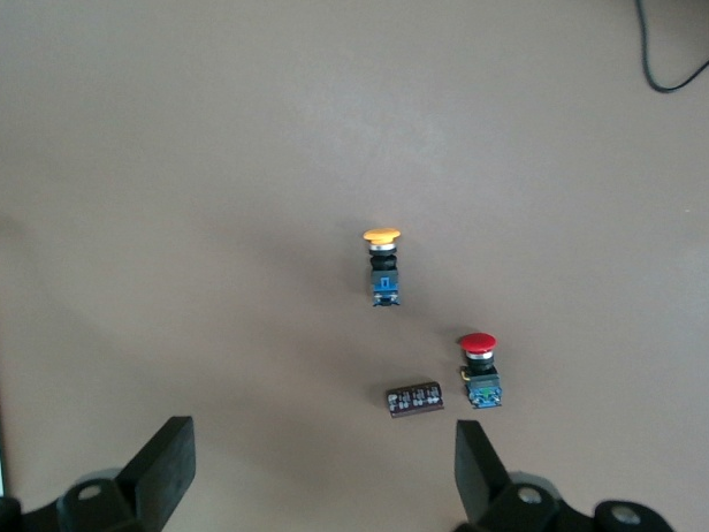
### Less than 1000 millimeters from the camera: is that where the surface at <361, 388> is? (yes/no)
Yes

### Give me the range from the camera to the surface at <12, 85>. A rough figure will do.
About 496 millimeters

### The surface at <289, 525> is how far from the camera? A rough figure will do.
About 559 millimeters

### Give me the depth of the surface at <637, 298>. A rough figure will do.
About 492 millimeters

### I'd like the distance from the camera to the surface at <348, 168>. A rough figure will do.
About 489 millimeters

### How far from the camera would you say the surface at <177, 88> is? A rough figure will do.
About 486 millimeters

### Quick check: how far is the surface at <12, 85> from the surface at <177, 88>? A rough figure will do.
About 188 millimeters

